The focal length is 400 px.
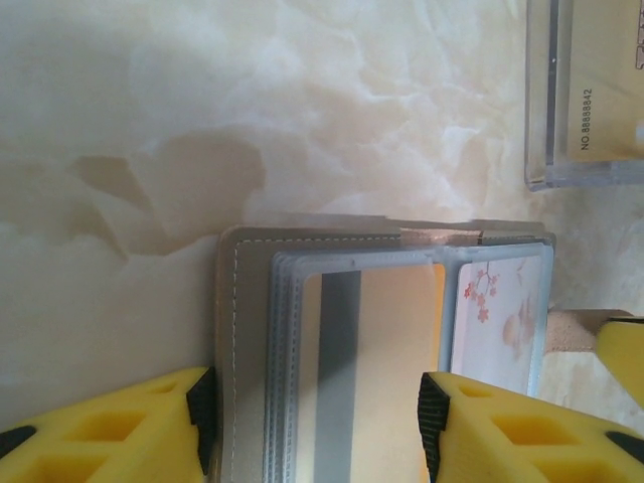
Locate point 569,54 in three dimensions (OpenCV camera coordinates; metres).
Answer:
(0.108, -0.081, 0.167)

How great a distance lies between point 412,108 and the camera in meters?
0.12

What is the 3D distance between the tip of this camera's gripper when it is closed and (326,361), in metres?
0.007

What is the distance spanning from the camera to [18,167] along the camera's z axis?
0.07 m

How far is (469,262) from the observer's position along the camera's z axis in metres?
0.13

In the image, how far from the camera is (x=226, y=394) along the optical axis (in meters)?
0.09

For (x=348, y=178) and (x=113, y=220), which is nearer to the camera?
(x=113, y=220)

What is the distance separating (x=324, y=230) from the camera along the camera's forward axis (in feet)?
0.36

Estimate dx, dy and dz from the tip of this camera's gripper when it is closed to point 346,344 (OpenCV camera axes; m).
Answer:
(0.007, -0.009, 0.005)

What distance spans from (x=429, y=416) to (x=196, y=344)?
55mm

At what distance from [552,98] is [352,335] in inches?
5.76

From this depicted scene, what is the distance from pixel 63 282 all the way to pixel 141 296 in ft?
0.05

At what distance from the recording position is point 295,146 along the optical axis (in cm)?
10.2

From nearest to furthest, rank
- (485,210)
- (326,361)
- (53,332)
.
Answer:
(53,332) → (326,361) → (485,210)

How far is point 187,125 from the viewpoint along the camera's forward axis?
85mm

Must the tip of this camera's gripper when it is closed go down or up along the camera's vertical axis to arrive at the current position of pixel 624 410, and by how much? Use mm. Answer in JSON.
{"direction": "down", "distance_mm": 85}

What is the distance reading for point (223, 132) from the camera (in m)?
0.09

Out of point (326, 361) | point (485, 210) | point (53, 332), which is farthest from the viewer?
point (485, 210)

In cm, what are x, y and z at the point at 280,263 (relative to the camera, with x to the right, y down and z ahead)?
(-0.8, 0.4, 9.0)

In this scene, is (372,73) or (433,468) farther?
(372,73)

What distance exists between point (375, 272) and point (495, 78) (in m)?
0.10

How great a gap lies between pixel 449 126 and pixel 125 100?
10.3 cm

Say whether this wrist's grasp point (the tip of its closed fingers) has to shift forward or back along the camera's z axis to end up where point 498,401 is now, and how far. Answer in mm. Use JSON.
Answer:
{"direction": "back", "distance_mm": 20}

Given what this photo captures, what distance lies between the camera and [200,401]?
0.267 ft

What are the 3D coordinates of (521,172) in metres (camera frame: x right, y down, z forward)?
(0.088, -0.031, 0.167)

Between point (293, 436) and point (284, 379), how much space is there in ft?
0.05
